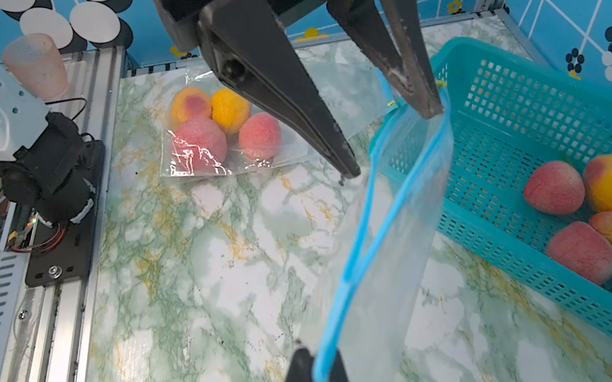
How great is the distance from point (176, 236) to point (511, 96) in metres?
0.492

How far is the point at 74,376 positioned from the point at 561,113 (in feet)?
2.163

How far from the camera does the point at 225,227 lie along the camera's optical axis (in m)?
0.550

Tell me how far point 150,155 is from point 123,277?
0.171 metres

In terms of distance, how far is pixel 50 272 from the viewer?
0.504m

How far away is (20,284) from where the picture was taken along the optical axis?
1.660ft

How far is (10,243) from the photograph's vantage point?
1.716 ft

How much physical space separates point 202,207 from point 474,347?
1.169 ft

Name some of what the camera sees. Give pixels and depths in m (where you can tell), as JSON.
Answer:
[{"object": "pink cup", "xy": [37, 64], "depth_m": 0.602}, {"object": "clear zip-top bag", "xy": [384, 260]}]

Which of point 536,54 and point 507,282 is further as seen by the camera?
point 536,54

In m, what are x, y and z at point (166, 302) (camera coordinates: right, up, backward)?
(-0.160, -0.117, -0.500)

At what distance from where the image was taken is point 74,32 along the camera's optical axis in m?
0.688

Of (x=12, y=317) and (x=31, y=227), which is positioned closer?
(x=12, y=317)

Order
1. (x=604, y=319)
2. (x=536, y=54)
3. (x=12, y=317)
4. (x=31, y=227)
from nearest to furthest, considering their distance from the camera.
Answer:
1. (x=604, y=319)
2. (x=12, y=317)
3. (x=31, y=227)
4. (x=536, y=54)

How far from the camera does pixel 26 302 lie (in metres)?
0.496

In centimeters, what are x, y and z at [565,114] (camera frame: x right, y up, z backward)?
(34.9, 9.8, -56.3)

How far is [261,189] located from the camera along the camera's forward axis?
582mm

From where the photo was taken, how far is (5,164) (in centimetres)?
44.3
